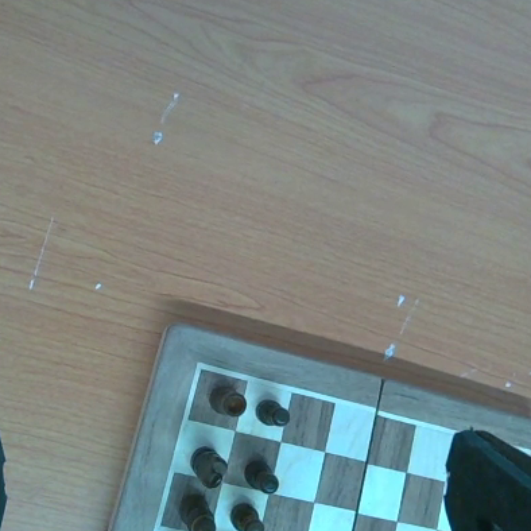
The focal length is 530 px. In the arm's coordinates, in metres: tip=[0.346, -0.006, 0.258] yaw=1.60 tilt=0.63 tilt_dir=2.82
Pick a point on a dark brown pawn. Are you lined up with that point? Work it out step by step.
Dark brown pawn: pixel (244, 516)
Spot straight below the gripper: (132, 386)
Gap right in the image ~ 0.063 m
Gap up in the image ~ -0.073 m
Image right, in the arm's axes = (cos(yaw), sin(yaw)) = (cos(1.60), sin(1.60)) = (-0.029, 1.000)
Image up, in the arm's axes = (-sin(yaw), cos(yaw)) = (-1.000, -0.029)
Move = gap right * image right + gap up * image up = 0.063 * (-0.029, 1.000) + (-0.073) * (-1.000, -0.029) = (0.071, 0.065) m
Goal = tip + move = (0.346, -0.006) + (0.071, 0.065) = (0.417, 0.059) m
Distance to move = sqrt(0.071**2 + 0.065**2) = 0.096 m
Lined up (within 0.02 m)? 0.096 >= 0.02, so no
